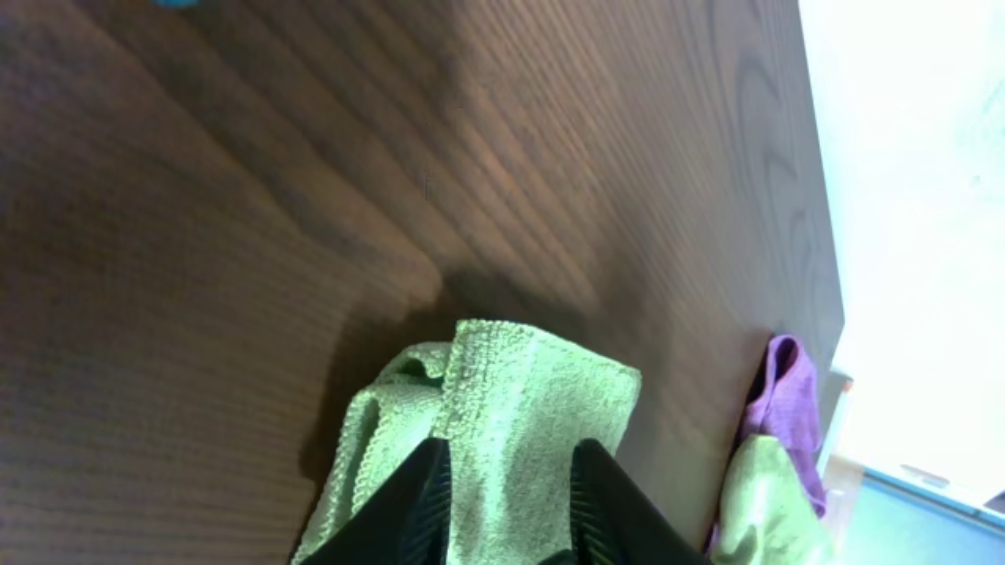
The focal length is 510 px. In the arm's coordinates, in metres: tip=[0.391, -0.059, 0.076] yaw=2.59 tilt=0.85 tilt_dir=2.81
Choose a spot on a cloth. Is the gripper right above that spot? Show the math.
Cloth: at (507, 391)
Where the gripper would land: (280, 336)
Error right in the image ≈ 0.059 m
Error up in the image ≈ -0.028 m
Image right, in the arm's axes = (cos(yaw), sin(yaw)) = (cos(2.59), sin(2.59)) = (-0.852, 0.524)
Image up, in the arm's axes = (-sin(yaw), cos(yaw)) = (-0.524, -0.852)
Move = error right * image right + error up * image up = 0.059 * (-0.852, 0.524) + (-0.028) * (-0.524, -0.852) = (-0.036, 0.055) m
Target = tip + move = (0.391, -0.059) + (-0.036, 0.055) = (0.355, -0.004) m
Length of the move = sqrt((-0.036)^2 + 0.055^2) = 0.066 m
Lined up (within 0.02 m)? 0.066 >= 0.02, so no
